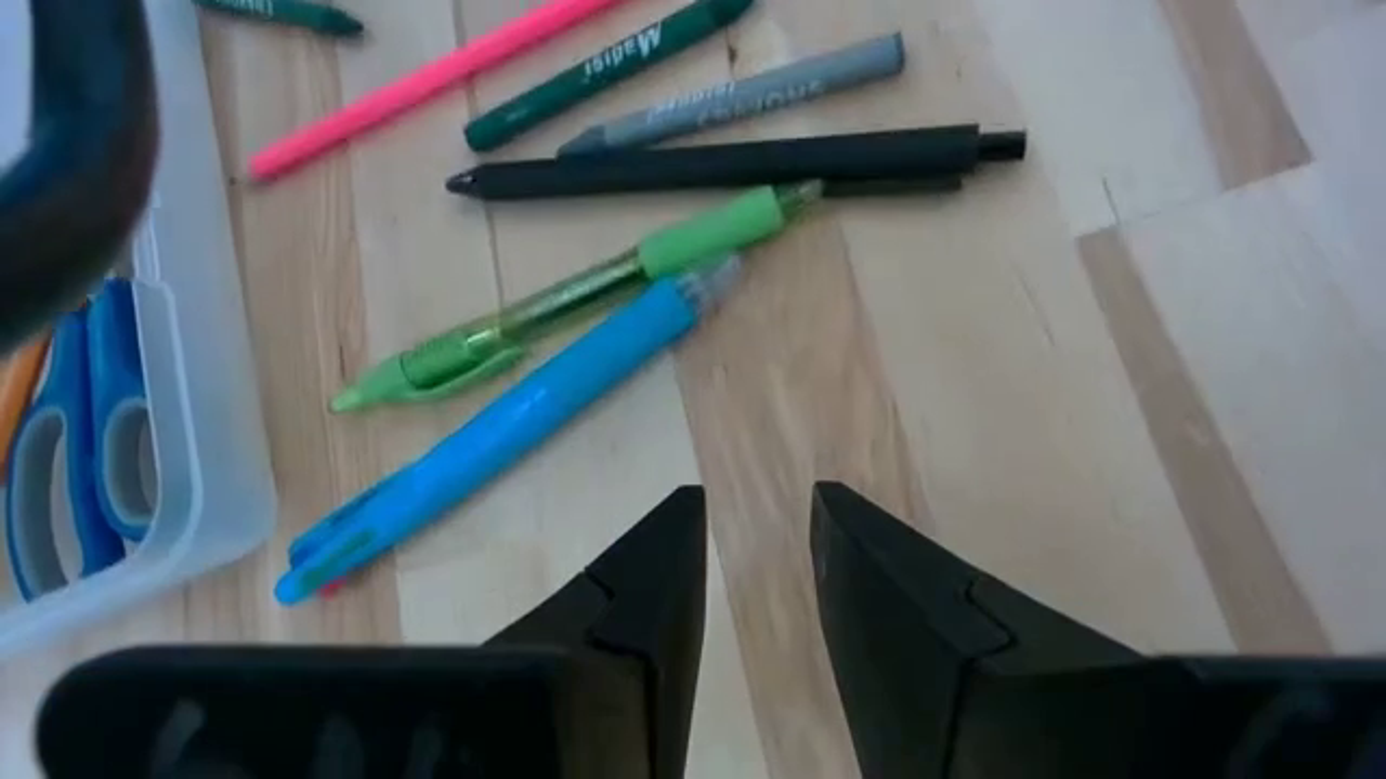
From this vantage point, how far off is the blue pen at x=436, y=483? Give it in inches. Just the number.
7
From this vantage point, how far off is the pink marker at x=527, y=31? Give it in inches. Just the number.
8
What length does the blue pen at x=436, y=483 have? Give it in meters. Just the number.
0.15
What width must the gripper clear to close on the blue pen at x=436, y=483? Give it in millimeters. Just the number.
14
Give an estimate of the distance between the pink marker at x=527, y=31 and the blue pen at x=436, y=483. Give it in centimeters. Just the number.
13
